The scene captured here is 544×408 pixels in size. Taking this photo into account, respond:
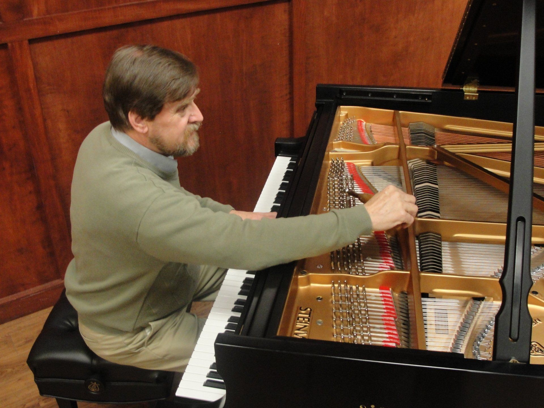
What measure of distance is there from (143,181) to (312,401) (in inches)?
31.5

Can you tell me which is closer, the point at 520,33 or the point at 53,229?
the point at 520,33

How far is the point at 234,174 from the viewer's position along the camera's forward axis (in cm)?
362

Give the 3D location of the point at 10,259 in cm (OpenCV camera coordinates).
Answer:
(-152, 32, 293)

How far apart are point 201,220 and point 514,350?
35.0 inches

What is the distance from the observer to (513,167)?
125cm

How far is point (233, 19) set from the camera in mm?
3107

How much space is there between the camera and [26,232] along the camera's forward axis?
291cm

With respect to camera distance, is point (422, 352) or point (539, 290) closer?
point (422, 352)

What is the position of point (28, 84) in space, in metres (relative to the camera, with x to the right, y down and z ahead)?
(-1.24, -0.61, 2.57)

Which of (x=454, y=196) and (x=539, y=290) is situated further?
(x=454, y=196)

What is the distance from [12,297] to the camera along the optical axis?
3025 mm

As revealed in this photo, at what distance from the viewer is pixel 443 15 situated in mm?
3443

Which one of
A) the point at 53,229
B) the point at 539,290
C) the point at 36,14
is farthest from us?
the point at 53,229

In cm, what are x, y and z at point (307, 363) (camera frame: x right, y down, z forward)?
(9, 38, 122)

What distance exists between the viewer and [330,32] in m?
3.42

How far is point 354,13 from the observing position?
3.39m

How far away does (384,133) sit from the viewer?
8.57 feet

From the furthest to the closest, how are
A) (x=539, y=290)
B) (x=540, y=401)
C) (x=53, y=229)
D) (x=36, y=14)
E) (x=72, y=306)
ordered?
1. (x=53, y=229)
2. (x=36, y=14)
3. (x=72, y=306)
4. (x=539, y=290)
5. (x=540, y=401)

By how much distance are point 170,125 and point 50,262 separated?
1.81 meters

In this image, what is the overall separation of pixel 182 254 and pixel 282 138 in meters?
1.32

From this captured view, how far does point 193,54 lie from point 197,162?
706 mm

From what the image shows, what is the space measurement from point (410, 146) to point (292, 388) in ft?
4.62
